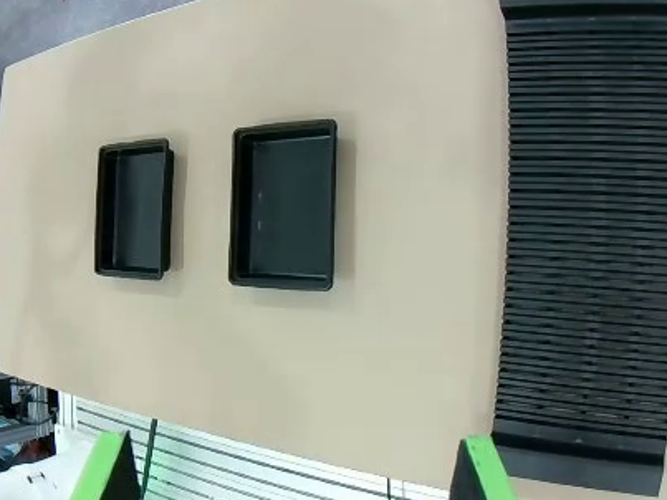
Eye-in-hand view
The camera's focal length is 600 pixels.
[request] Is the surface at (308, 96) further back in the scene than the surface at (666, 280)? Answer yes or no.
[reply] yes
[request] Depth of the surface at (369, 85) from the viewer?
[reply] 0.655m
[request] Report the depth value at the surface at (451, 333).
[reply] 0.610m
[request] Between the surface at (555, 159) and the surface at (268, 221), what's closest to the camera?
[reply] the surface at (555, 159)
